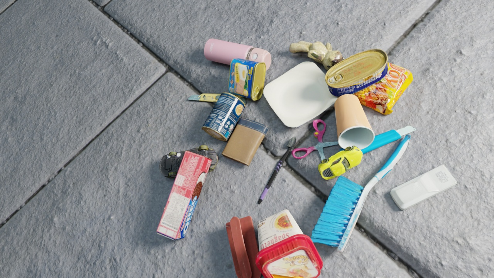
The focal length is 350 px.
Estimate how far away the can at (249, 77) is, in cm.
96.1
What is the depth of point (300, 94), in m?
0.902
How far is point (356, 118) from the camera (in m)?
0.780
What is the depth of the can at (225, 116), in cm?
93.8
